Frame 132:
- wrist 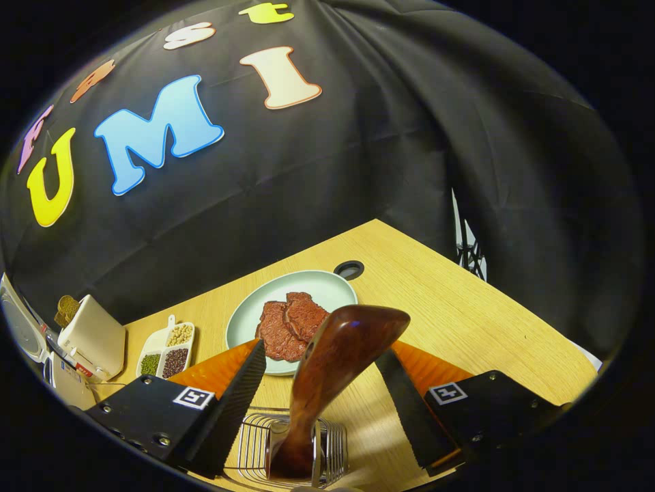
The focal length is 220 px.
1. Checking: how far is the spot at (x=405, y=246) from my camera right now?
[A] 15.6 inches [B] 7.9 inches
A
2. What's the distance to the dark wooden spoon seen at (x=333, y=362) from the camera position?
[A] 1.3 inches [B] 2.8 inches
B
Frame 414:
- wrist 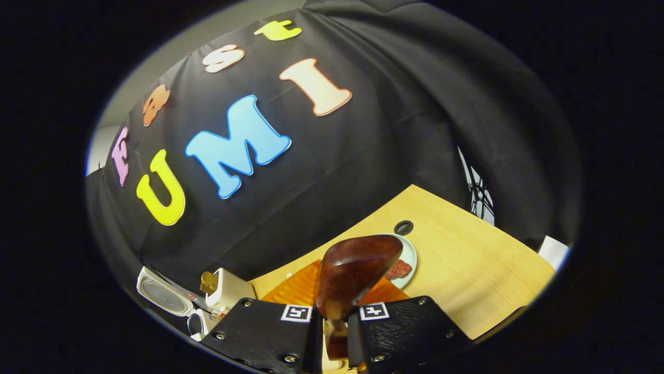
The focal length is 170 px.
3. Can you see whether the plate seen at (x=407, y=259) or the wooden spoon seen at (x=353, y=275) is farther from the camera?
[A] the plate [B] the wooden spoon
A
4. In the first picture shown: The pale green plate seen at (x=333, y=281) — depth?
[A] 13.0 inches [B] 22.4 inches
A
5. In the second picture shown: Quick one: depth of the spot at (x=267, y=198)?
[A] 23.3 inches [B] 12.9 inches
A
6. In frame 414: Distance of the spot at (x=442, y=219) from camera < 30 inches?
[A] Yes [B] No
A
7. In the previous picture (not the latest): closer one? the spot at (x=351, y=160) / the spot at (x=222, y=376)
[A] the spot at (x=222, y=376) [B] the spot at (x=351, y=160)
A
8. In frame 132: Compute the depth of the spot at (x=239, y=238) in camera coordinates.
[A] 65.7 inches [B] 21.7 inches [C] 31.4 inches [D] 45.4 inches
B
